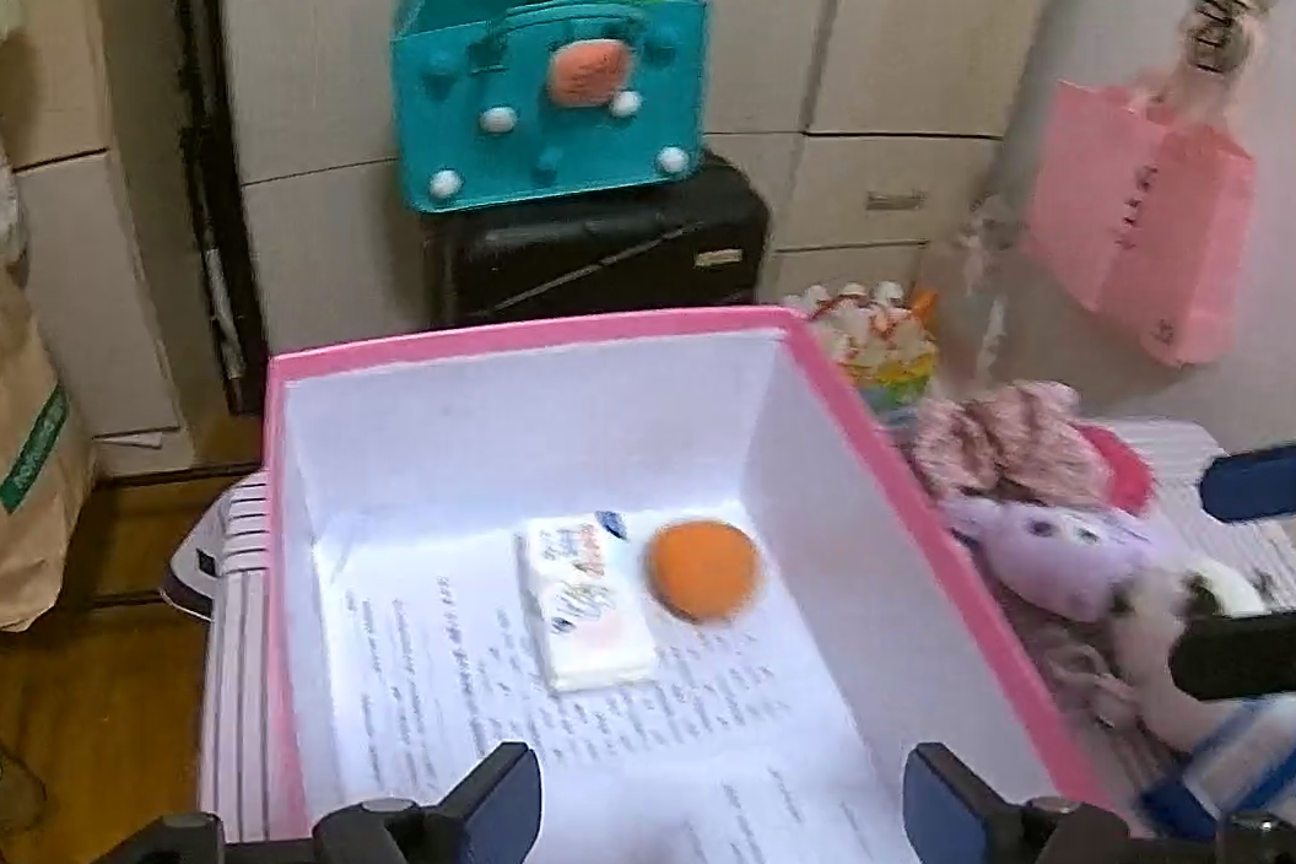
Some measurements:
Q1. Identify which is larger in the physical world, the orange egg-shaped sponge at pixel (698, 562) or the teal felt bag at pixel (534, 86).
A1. teal felt bag

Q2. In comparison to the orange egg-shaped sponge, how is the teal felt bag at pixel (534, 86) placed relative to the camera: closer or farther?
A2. farther

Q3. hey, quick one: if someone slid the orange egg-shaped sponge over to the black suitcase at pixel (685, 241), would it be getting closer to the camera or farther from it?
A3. farther

